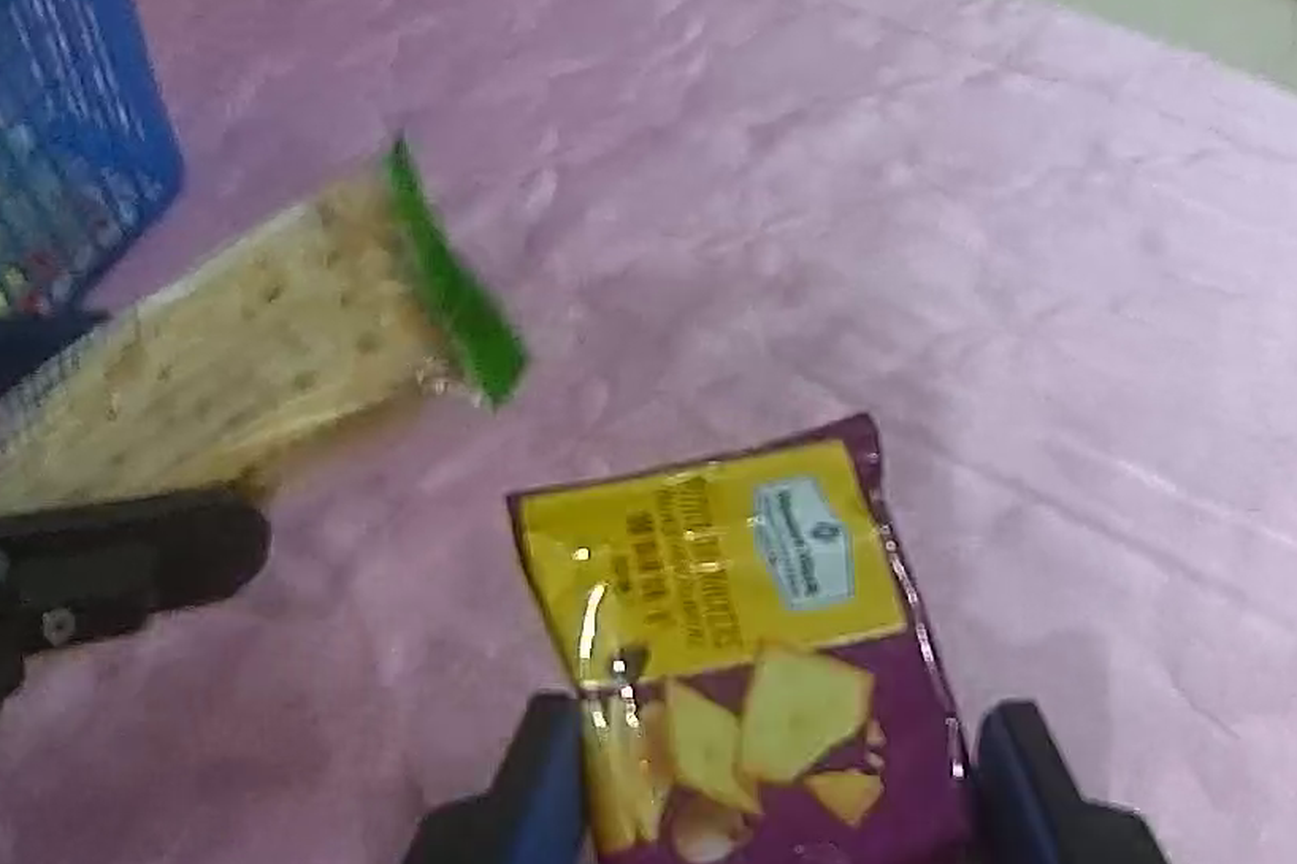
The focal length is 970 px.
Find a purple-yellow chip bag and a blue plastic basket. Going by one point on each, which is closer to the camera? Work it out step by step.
Purple-yellow chip bag: pixel (774, 734), depth ≈ 10.3 cm
Blue plastic basket: pixel (7, 126), depth ≈ 17.6 cm
Comparison: 10.3 < 17.6
Answer: purple-yellow chip bag
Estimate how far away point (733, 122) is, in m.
0.263
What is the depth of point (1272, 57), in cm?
99.1
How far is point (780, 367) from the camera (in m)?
0.215
